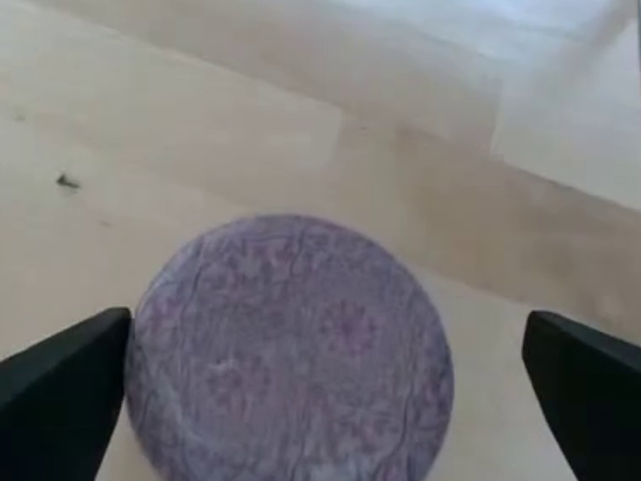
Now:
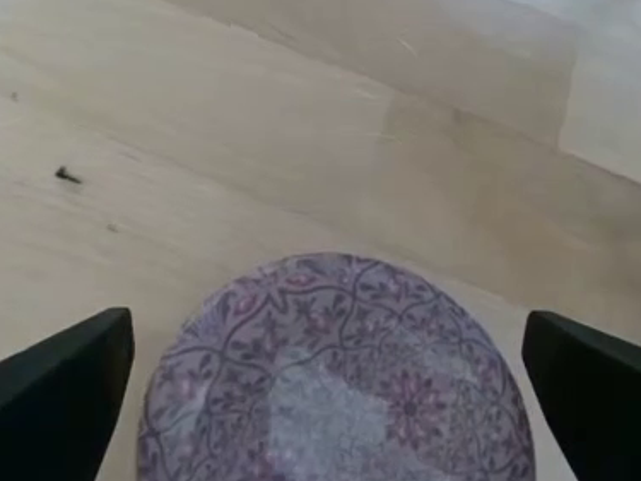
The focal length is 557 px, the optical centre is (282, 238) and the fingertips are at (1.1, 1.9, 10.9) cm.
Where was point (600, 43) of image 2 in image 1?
[526, 75]
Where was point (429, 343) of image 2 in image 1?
[363, 279]
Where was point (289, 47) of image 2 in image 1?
[256, 78]
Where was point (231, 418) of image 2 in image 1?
[200, 333]
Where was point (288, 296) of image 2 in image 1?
[247, 243]
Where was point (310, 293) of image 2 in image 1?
[265, 241]
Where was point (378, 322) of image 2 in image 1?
[321, 263]
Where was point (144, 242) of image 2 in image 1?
[133, 234]
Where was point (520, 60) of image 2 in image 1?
[455, 88]
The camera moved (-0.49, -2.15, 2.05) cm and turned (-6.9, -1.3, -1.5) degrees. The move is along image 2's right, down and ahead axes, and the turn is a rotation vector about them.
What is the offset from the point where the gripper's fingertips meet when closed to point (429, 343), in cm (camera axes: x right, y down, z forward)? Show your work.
Same point in image 1: (363, 279)
Lens distortion: small
With the camera's turn undone = (363, 279) rotated by (6.9, 1.3, 1.5) degrees = (376, 214)
Disparity in y = 214 - 343 = -129 px
Pixels from centre = 214 - 238 = -24 px
Depth = (focal length * move down - pixels from centre * move ahead) / disparity = (557 * (-2.15) - (-24) * 2.05) / (-129) = (-1197.55 - (-49.2)) / (-129) = -1148.35 / (-129) = 8.9 cm
Right of the camera = (x - centre x) * depth / focal length = (429 - 282) * 8.9 / 557 = 2.3 cm
Down from the camera = (y - centre y) * depth / focal length = (343 - 238) * 8.9 / 557 = 1.7 cm
From the fingertips = (right, down, depth) - fingertips = (2.3, 1.7, 8.9) - (1.1, 1.9, 10.9) = (1.2, -0.2, -2.0) cm
Between the fingers? yes
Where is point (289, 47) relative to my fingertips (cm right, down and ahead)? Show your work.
Same point in image 1: (256, 78)
Lens distortion: small
With the camera's turn undone = (256, 78) rotated by (6.9, 1.3, 1.5) degrees = (273, 2)
Disparity in y = 2 - 47 = -45 px
Pixels from centre = 2 - 238 = -236 px
Depth = (focal length * move down - pixels from centre * move ahead) / disparity = (557 * (-2.15) - (-236) * 2.05) / (-45) = (-1197.55 - (-483.8)) / (-45) = -713.75 / (-45) = 15.9 cm
Right of the camera = (x - centre x) * depth / focal length = (289 - 282) * 15.9 / 557 = 0.2 cm
Down from the camera = (y - centre y) * depth / focal length = (47 - 238) * 15.9 / 557 = -5.5 cm
From the fingertips = (right, down, depth) - fingertips = (0.2, -5.5, 15.9) - (1.1, 1.9, 10.9) = (-0.9, -7.4, 5.0) cm
Between the fingers? no
